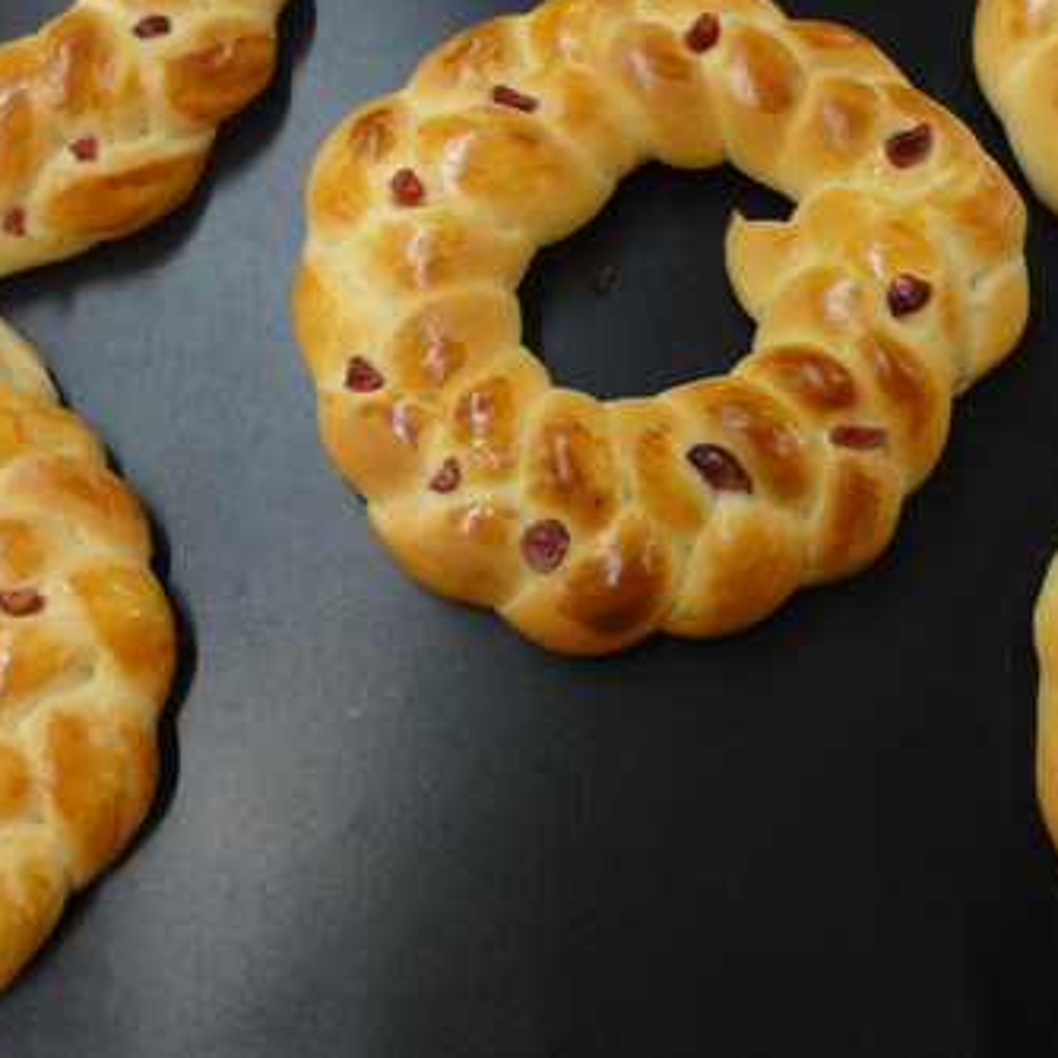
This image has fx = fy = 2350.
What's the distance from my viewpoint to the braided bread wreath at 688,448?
16.2 inches, roughly.
